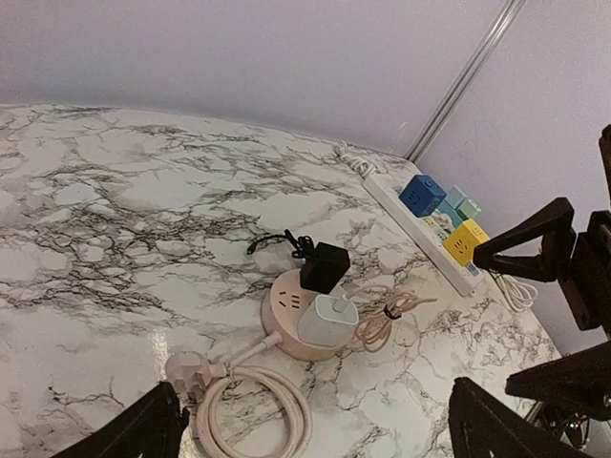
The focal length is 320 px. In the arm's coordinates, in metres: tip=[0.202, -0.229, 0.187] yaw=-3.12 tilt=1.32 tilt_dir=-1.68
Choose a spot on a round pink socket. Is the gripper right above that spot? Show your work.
Round pink socket: at (284, 307)
Where the gripper would land: below the image
Gap right in the image ≈ 0.041 m
Gap up in the image ≈ 0.153 m
Image right, in the arm's axes = (cos(yaw), sin(yaw)) = (cos(-3.12), sin(-3.12)) = (-1.000, -0.022)
Image up, in the arm's axes = (-sin(yaw), cos(yaw)) = (0.022, -1.000)
Move = gap right × image right + gap up × image up = 0.041 × (-1.000, -0.022) + 0.153 × (0.022, -1.000) = (-0.038, -0.154) m
New position = tip + move = (0.202, -0.229) + (-0.038, -0.154) = (0.164, -0.383) m
Length of the move = √((-0.038)² + (-0.154)²) = 0.159 m
Lined up (within 0.02 m)? 0.159 ≥ 0.02, so no
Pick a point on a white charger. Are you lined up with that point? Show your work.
White charger: at (326, 320)
Where the gripper would land: below the image
Gap right in the image ≈ 0.068 m
Gap up in the image ≈ 0.122 m
Image right, in the arm's axes = (cos(yaw), sin(yaw)) = (cos(-3.12), sin(-3.12)) = (-1.000, -0.022)
Image up, in the arm's axes = (-sin(yaw), cos(yaw)) = (0.022, -1.000)
Move = gap right × image right + gap up × image up = 0.068 × (-1.000, -0.022) + 0.122 × (0.022, -1.000) = (-0.065, -0.123) m
New position = tip + move = (0.202, -0.229) + (-0.065, -0.123) = (0.137, -0.352) m
Length of the move = √((-0.065)² + (-0.123)²) = 0.139 m
Lined up (within 0.02 m)? 0.139 ≥ 0.02, so no
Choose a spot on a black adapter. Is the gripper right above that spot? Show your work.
Black adapter: at (325, 266)
Where the gripper would land: below the image
Gap right in the image ≈ 0.068 m
Gap up in the image ≈ 0.187 m
Image right, in the arm's axes = (cos(yaw), sin(yaw)) = (cos(-3.12), sin(-3.12)) = (-1.000, -0.022)
Image up, in the arm's axes = (-sin(yaw), cos(yaw)) = (0.022, -1.000)
Move = gap right × image right + gap up × image up = 0.068 × (-1.000, -0.022) + 0.187 × (0.022, -1.000) = (-0.064, -0.188) m
New position = tip + move = (0.202, -0.229) + (-0.064, -0.188) = (0.138, -0.417) m
Length of the move = √((-0.064)² + (-0.188)²) = 0.199 m
Lined up (within 0.02 m)? 0.199 ≥ 0.02, so no
